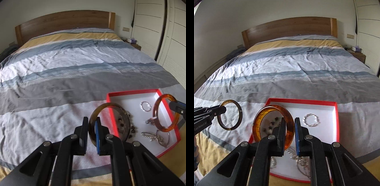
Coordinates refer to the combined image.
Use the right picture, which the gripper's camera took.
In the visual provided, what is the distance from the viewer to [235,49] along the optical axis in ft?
5.50

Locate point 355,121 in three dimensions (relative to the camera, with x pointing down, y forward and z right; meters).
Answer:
(0.081, 0.191, 0.202)

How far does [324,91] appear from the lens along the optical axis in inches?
12.36

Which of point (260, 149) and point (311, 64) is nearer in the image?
point (260, 149)

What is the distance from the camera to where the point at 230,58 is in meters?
1.53

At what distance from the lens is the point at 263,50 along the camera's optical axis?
111.9 centimetres

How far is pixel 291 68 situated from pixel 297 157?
1.535 ft

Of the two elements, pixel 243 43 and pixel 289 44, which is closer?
pixel 289 44

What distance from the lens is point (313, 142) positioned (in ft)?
0.21

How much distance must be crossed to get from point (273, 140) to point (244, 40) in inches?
81.39

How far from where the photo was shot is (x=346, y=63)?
512mm

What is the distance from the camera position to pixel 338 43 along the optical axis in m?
0.97

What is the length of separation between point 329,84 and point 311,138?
0.33m

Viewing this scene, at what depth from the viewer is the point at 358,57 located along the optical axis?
3.461 ft

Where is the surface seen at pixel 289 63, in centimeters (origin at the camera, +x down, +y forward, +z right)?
(-21.0, 59.9, 1.9)

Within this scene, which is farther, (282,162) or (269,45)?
(269,45)

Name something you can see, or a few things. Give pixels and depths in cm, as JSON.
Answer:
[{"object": "red box", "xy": [336, 114], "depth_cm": 19.7}]

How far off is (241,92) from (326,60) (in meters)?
0.58
